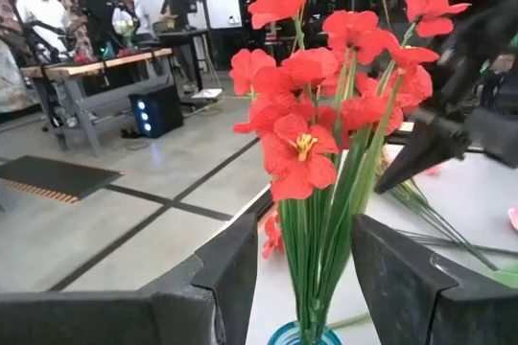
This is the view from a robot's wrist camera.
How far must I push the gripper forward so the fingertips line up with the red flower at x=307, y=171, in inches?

Around 0.7 in forward.

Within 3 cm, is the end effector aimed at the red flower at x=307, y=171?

Yes.

